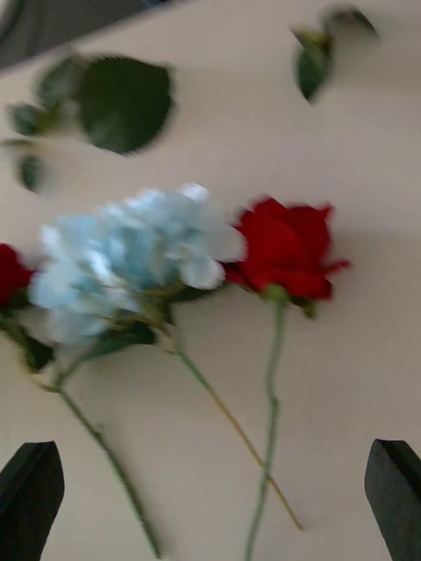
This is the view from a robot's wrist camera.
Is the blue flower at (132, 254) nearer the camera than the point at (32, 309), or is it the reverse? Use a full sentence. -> In this photo, of the blue flower at (132, 254) and the point at (32, 309), the one closer to the camera is the blue flower at (132, 254).
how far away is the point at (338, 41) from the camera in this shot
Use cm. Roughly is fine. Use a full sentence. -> The distance between the lens and the point at (338, 41) is 29 cm.
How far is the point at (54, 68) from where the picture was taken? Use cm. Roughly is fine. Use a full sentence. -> The distance from the camera to the point at (54, 68) comes out to 35 cm.
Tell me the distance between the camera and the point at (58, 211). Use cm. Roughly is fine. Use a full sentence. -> Relative to the camera, the point at (58, 211) sits at a depth of 34 cm.
